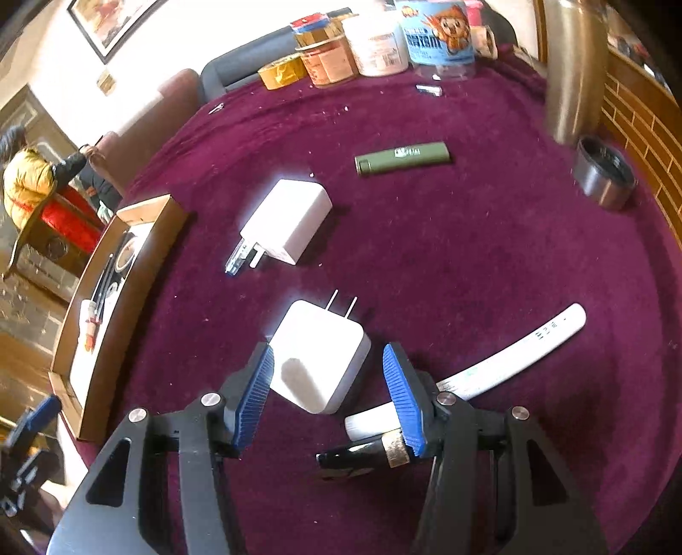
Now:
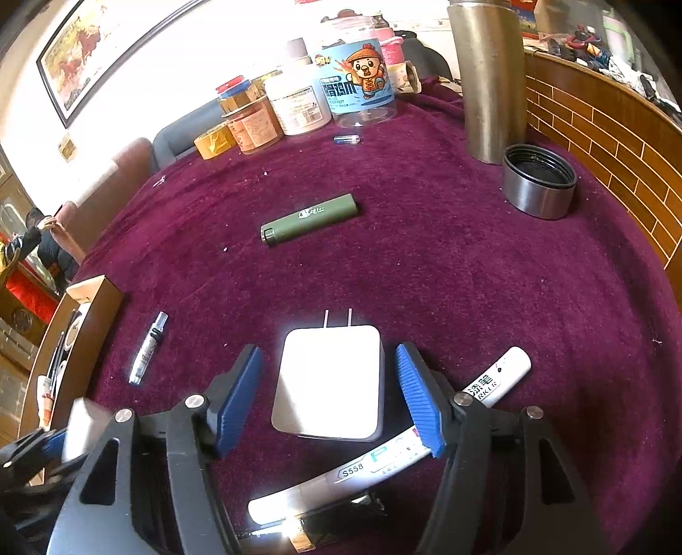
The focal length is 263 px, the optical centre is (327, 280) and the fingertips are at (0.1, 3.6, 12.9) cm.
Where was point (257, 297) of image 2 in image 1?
[353, 223]
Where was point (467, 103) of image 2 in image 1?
[550, 87]
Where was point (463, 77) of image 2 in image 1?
[544, 60]
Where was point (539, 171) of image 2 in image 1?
[606, 166]
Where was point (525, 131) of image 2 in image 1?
[597, 125]
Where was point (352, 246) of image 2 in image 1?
[445, 190]
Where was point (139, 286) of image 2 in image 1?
[207, 206]
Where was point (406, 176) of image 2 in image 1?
[490, 137]
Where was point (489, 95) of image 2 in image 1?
[571, 85]
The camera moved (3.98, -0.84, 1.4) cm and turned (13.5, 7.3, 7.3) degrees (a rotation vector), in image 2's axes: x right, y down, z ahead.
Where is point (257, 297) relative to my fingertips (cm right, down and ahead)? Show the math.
Match in image 1: (353, 223)
Lens distortion: small
Corrected for the turn = (353, 223) rotated by (-13.5, -7.3, -7.3) degrees = (316, 285)
Shift in x = 316 - 257 = 59 px
Pixels from centre = 316 - 327 = -11 px
Depth = (focal length · move right - pixels from centre · move ahead) / shift = (263 · 3.98 - (-11) · 1.4) / 59 = (1046.74 - (-15.4)) / 59 = 1062.14 / 59 = 18.0 cm
Right of the camera = (x - centre x) · depth / focal length = (257 - 327) · 18.0 / 263 = -4.8 cm
Down from the camera = (y - centre y) · depth / focal length = (297 - 280) · 18.0 / 263 = 1.2 cm
Offset = (right, down, depth) - fingertips = (-4.8, 1.2, 18.0) - (0.1, 3.6, 12.9) = (-4.9, -2.4, 5.1) cm
Between the fingers? no
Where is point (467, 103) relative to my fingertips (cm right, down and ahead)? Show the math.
Match in image 1: (550, 87)
Lens distortion: too large to triangulate
Depth ≈ 17.6 cm
Right of the camera ≈ 12.9 cm
Down from the camera ≈ -16.2 cm
Offset = (right, down, depth) - fingertips = (12.9, -16.2, 17.6) - (0.1, 3.6, 12.9) = (12.8, -19.8, 4.7) cm
Between the fingers? no
